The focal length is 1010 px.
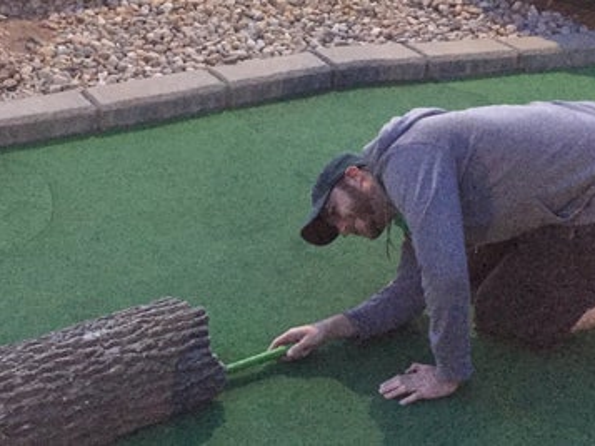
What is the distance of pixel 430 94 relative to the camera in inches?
203

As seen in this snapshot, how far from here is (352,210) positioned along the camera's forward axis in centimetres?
267

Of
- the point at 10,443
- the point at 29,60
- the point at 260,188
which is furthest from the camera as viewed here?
the point at 29,60

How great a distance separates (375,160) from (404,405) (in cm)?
79

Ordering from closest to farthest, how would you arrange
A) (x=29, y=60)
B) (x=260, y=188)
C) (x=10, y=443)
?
(x=10, y=443) → (x=260, y=188) → (x=29, y=60)

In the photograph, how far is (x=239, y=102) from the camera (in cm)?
482

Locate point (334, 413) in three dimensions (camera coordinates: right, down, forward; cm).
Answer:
(11, 56, 298)

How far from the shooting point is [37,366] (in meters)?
2.67

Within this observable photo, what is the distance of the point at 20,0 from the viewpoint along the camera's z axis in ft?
18.3

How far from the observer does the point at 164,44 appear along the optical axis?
5248 millimetres

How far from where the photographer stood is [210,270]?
3.55m

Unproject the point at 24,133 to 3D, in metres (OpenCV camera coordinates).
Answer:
(-1.17, -0.38, 4.30)

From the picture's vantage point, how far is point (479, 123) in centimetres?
273

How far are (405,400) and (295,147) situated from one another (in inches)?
70.0

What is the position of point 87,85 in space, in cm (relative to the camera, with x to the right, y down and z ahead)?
(-98, -64, 469)

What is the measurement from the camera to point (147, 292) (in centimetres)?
343

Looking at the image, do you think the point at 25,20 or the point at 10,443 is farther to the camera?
the point at 25,20

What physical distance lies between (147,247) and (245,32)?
2.11 metres

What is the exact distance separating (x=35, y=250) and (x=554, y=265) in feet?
5.84

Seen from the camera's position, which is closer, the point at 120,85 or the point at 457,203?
the point at 457,203

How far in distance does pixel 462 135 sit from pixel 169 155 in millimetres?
1914

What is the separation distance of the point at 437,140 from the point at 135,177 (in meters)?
1.84
